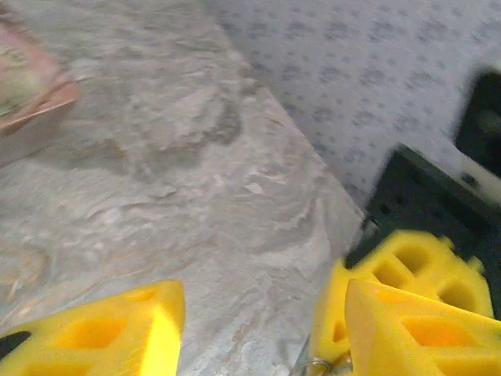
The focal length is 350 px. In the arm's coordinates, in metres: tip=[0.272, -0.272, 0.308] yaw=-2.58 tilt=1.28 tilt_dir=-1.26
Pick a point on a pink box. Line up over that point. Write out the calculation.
Pink box: at (13, 85)
Going straight down, the gripper lands: below the picture
Offset right in the picture ≈ -0.109 m
Offset up in the picture ≈ 0.206 m
Picture right, in the arm's axes = (cos(yaw), sin(yaw)) = (cos(-2.58), sin(-2.58)) = (-0.846, -0.533)
Picture up, in the arm's axes = (-sin(yaw), cos(yaw)) = (0.533, -0.846)
Move = offset right × picture right + offset up × picture up = -0.109 × (-0.846, -0.533) + 0.206 × (0.533, -0.846) = (0.202, -0.116) m
Goal = tip + move = (0.272, -0.272) + (0.202, -0.116) = (0.474, -0.388) m
Distance to move = √(0.202² + (-0.116)²) = 0.233 m
Lined up before moving (within 0.02 m)? 0.233 ≥ 0.02, so no
